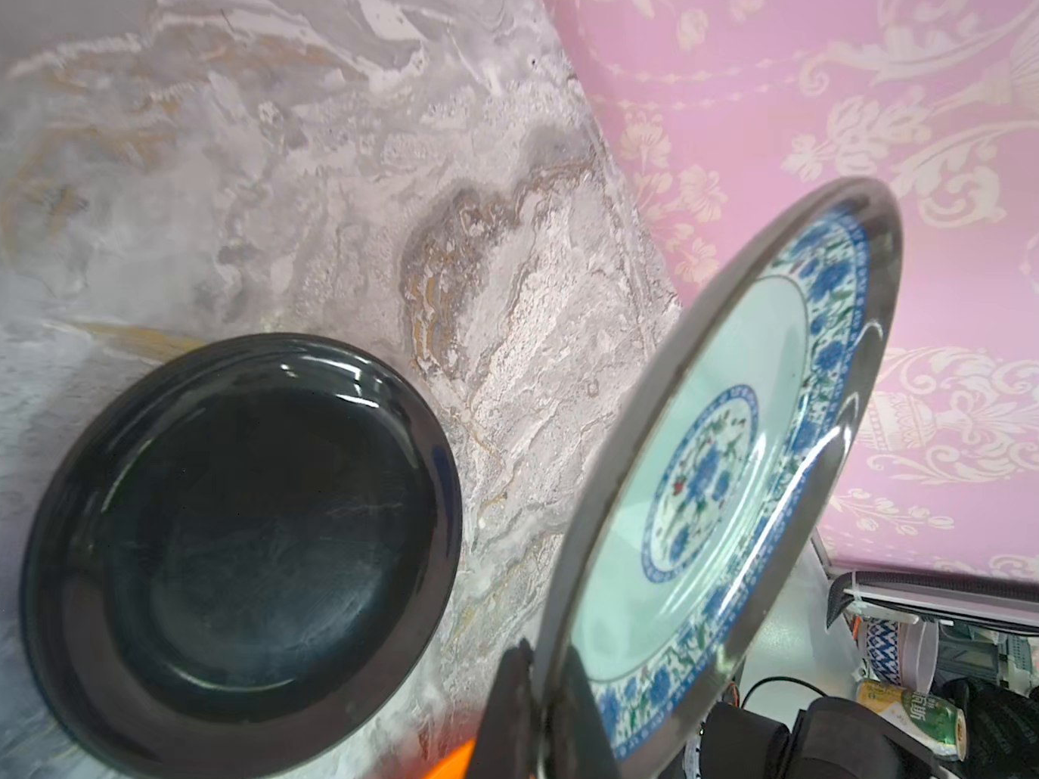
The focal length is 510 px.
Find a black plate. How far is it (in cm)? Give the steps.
Location: (244, 548)
Edge pixels: (98, 417), (382, 702)
Span in the image = sqrt((382 - 98)**2 + (702 - 417)**2) = 402 px
Real span ~ 14.7 cm
Depth = focal length * real span / span in the image = 510 * 14.7 / 402 = 18.6 cm
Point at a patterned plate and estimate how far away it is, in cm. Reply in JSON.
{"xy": [724, 454], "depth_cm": 14.4}
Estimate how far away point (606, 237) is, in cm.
38.5
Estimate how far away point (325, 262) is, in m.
0.230
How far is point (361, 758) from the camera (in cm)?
22.6
